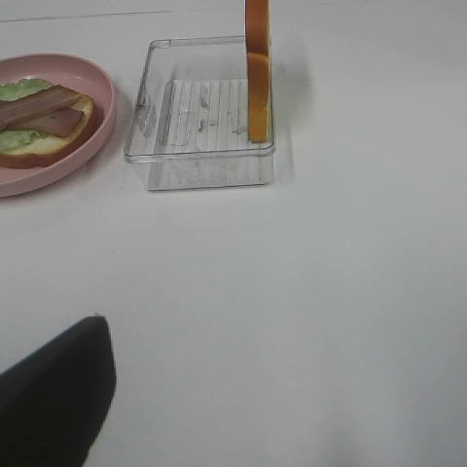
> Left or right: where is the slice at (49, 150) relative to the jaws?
left
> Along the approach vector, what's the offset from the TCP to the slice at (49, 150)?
about 359mm
